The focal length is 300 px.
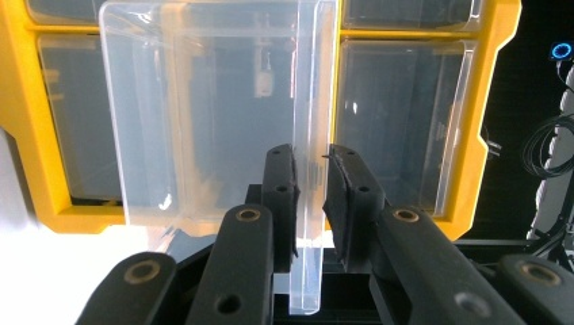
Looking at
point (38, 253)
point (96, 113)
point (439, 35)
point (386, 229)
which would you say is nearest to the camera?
point (386, 229)

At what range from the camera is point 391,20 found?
0.585 ft

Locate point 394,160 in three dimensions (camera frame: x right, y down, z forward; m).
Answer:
(0.076, -0.001, 0.208)

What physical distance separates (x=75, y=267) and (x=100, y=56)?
18.7cm

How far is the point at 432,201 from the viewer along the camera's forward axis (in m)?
0.21

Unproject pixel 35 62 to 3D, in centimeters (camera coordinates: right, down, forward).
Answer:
(-15.7, -6.2, 18.3)

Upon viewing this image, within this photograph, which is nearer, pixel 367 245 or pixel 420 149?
pixel 367 245

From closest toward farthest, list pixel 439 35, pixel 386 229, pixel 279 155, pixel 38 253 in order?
pixel 386 229, pixel 279 155, pixel 439 35, pixel 38 253

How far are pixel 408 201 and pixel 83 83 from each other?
0.24 m

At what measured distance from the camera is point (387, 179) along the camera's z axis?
21.1cm

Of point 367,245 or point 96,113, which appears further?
point 96,113

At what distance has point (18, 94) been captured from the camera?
0.18 meters

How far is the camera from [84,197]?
21.4 centimetres

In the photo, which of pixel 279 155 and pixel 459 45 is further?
pixel 459 45

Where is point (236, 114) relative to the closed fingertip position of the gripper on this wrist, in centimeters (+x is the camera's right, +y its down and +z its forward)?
(-3.9, -3.6, 6.7)

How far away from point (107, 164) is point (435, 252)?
21.5cm

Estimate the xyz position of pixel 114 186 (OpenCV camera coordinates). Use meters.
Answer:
(-0.124, 0.017, 0.211)

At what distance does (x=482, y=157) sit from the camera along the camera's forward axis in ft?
0.62

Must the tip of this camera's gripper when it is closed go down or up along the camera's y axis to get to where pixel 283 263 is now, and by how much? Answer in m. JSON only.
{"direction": "down", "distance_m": 0.022}

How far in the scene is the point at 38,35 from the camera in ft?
0.59

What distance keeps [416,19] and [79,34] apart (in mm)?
207

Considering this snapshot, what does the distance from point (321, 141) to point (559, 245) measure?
1663 mm

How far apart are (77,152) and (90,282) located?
0.14 m

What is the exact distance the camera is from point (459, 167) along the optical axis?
0.19 m

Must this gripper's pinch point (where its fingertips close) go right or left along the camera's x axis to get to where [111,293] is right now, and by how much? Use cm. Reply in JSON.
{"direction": "left", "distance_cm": 4.0}

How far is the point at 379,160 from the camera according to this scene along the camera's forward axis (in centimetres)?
20.8

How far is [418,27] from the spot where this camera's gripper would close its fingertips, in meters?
0.13
